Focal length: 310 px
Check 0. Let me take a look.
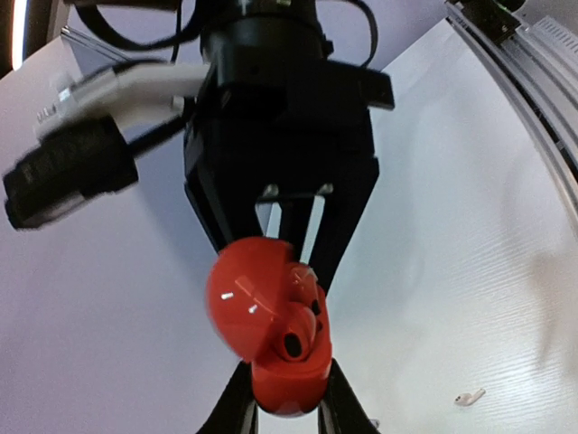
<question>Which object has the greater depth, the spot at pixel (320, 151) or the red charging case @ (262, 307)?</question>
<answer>spot at pixel (320, 151)</answer>
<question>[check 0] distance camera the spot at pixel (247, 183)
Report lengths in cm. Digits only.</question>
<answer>9.7</answer>
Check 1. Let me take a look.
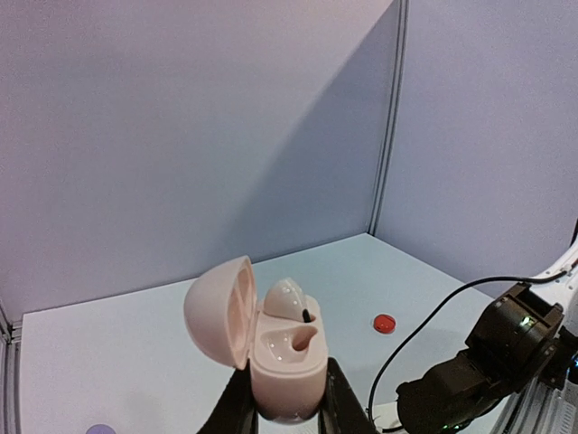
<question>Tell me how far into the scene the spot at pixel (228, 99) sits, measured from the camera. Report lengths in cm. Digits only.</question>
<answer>64.1</answer>
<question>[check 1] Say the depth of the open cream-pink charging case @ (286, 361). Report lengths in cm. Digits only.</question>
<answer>7.1</answer>
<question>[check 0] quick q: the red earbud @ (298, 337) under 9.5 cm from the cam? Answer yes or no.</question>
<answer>Yes</answer>
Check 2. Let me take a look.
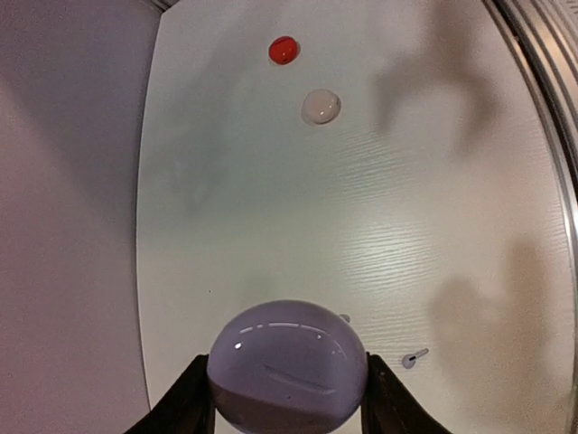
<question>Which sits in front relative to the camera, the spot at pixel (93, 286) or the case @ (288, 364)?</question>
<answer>case @ (288, 364)</answer>
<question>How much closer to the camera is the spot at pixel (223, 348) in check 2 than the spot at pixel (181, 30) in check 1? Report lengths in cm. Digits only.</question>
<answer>43.9</answer>
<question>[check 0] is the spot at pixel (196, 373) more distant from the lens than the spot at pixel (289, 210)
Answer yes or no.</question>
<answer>Yes</answer>
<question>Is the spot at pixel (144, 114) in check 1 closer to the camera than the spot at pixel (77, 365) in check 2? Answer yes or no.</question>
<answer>No</answer>
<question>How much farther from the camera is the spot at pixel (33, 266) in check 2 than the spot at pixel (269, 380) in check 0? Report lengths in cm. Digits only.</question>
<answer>31.4</answer>
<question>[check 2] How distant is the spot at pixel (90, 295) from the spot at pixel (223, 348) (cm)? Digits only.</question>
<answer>52.4</answer>
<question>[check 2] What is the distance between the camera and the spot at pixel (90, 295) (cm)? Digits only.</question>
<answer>46.6</answer>
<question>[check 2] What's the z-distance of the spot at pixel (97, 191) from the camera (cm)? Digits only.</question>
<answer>52.0</answer>
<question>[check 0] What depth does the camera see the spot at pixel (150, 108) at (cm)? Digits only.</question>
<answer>10.1</answer>
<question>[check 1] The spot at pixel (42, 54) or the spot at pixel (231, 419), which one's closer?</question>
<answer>spot at pixel (231, 419)</answer>
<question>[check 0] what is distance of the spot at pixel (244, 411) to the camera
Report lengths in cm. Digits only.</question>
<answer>6.9</answer>
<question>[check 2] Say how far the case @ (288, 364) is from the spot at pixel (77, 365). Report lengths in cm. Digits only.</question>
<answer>53.7</answer>
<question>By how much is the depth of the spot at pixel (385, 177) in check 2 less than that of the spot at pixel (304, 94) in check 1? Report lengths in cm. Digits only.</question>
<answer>40.7</answer>
